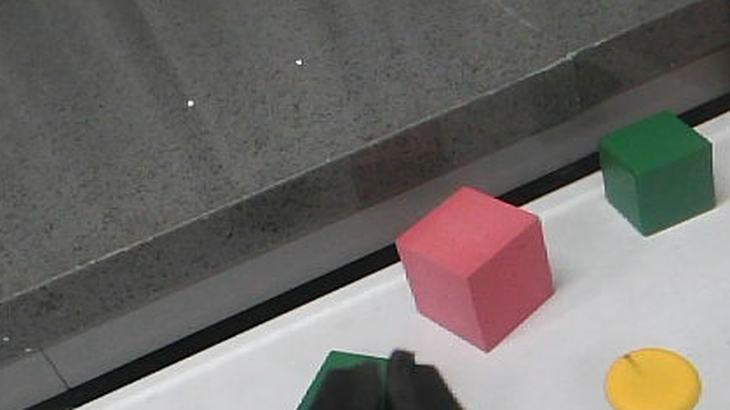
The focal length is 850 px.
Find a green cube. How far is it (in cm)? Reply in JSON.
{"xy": [659, 177], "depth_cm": 50.7}
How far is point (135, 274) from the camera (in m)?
0.513
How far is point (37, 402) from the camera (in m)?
0.552
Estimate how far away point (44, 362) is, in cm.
52.9
